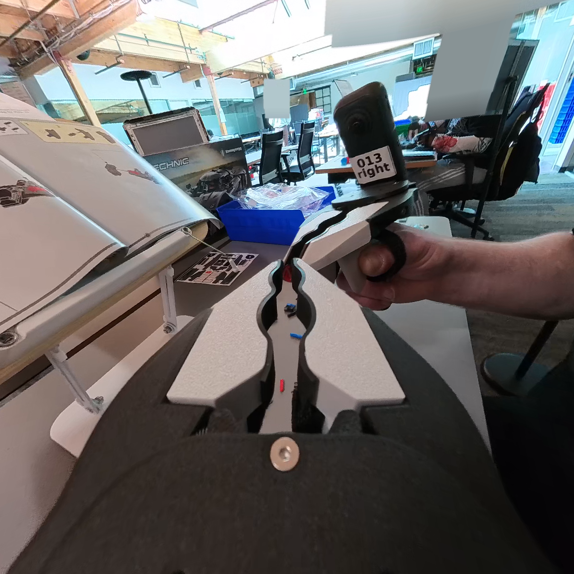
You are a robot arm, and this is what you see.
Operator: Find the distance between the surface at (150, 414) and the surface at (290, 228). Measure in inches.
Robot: 22.7 inches
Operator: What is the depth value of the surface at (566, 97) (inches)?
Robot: 129.8 inches
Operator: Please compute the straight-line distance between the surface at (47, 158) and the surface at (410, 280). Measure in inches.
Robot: 15.7 inches
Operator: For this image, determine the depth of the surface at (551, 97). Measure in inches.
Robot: 134.5 inches
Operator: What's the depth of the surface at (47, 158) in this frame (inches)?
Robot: 9.9 inches
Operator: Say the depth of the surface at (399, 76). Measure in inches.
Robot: 183.8 inches
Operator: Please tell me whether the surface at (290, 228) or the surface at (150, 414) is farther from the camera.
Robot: the surface at (290, 228)
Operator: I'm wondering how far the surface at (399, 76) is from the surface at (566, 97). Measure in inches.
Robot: 102.5 inches
